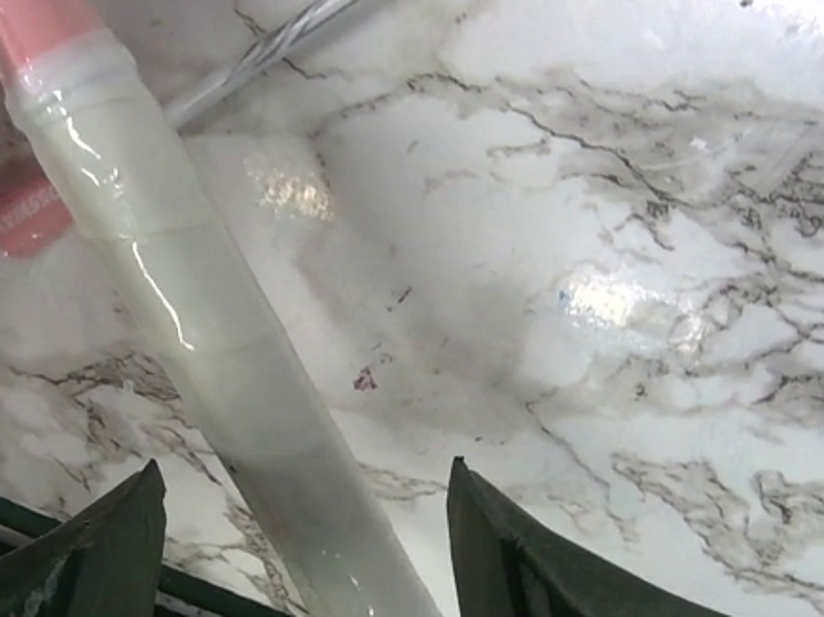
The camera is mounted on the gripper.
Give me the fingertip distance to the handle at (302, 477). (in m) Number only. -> 0.002
